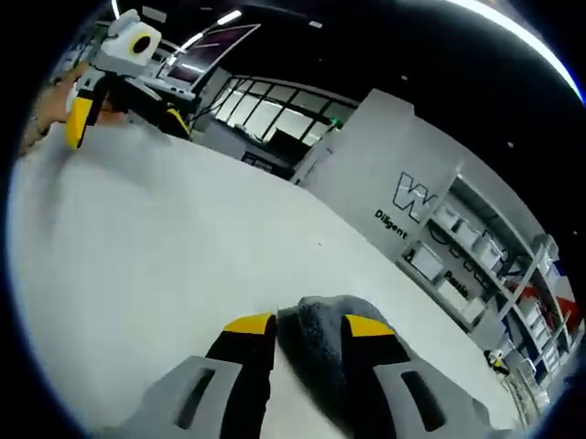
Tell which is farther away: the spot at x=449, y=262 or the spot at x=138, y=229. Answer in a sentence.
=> The spot at x=449, y=262 is more distant.
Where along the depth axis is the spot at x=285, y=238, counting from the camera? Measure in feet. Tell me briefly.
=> Close to 1.1 feet.
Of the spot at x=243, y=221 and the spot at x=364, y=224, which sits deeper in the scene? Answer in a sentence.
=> The spot at x=364, y=224 is deeper.
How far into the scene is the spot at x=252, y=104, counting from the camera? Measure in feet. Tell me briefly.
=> Approximately 14.7 feet.
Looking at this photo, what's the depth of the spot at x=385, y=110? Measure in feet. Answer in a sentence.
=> The camera is 7.7 feet from the spot at x=385, y=110.
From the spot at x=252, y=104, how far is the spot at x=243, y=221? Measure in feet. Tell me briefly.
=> approx 18.3 feet
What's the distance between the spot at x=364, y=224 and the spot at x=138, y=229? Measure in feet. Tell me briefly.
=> Around 8.7 feet.
